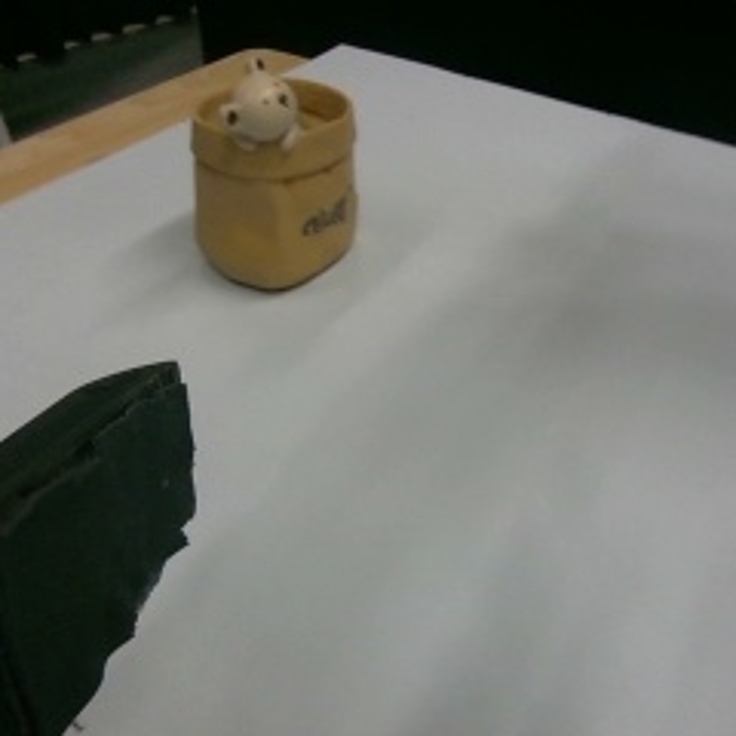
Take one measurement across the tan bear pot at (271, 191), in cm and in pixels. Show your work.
Actual span ≈ 7.6 cm
Edges: (196, 188), (355, 182)
Apparent span = √((355 - 196)² + (188 - 182)²) = 159 px
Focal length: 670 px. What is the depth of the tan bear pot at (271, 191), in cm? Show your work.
Depth = focal length × actual span / apparent span = 670 × 7.6 / 159 = 32.0 cm
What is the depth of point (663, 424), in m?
0.290
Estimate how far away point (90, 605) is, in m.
0.067
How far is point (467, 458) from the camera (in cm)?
26.6
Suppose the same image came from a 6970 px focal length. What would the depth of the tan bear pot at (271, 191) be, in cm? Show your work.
Depth = focal length × actual span / apparent span = 6970 × 7.6 / 159 = 333.2 cm
